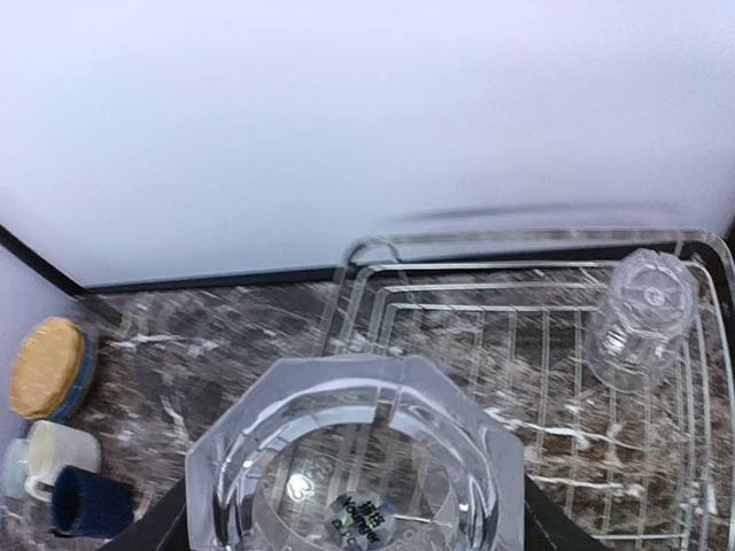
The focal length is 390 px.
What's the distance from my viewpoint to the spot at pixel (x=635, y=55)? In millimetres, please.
I'd estimate 198 mm.
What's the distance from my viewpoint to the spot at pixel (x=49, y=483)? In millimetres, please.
I'd estimate 381 mm.
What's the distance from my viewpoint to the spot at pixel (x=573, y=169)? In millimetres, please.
I'd estimate 297 mm.
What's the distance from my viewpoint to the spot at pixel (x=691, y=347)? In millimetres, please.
I'd estimate 263 mm.
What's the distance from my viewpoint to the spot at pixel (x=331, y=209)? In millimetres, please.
I'd estimate 405 mm.
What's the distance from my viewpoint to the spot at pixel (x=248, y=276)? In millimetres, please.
I'd estimate 534 mm.
